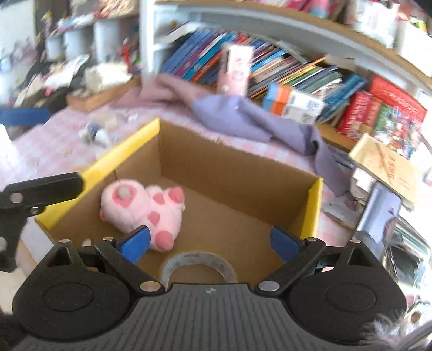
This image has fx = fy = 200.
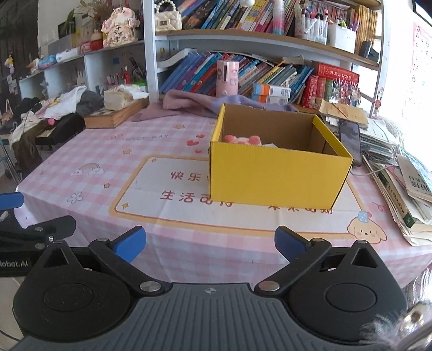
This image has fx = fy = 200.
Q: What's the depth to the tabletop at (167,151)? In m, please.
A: 0.511 metres
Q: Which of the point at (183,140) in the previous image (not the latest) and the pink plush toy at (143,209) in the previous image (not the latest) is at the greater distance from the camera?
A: the point at (183,140) in the previous image (not the latest)
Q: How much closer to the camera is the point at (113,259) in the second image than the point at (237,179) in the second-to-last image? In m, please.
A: 0.209 metres
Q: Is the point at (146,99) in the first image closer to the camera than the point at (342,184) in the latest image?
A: no
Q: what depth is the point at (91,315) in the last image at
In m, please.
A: 0.037 metres
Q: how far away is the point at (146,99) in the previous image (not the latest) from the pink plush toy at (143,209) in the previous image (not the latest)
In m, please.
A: 0.436 metres
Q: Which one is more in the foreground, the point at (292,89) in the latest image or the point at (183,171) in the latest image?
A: the point at (183,171) in the latest image
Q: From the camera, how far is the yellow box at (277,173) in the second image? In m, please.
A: 0.309 metres
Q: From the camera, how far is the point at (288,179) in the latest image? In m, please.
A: 0.314 metres
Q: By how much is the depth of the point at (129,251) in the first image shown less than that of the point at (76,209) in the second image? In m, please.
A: 0.232 metres
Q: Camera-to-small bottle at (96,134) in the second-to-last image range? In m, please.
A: 0.400 metres
